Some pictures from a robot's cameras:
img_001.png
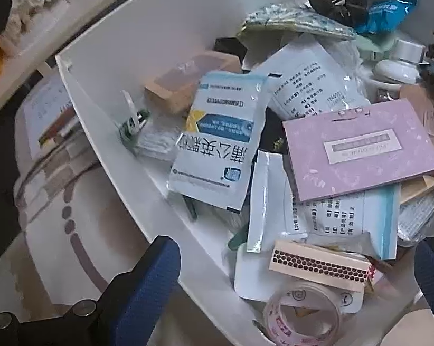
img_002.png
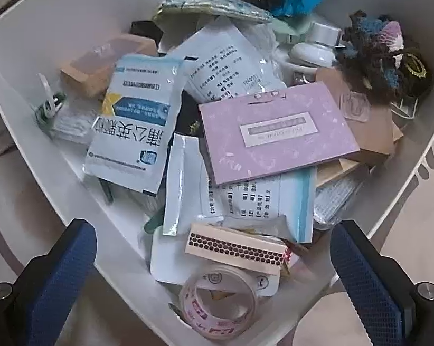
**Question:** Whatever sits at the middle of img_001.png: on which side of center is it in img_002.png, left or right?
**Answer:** Left.

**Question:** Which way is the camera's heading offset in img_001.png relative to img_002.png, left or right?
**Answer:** Left.

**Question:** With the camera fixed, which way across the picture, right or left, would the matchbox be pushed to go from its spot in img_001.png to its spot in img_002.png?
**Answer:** Left.

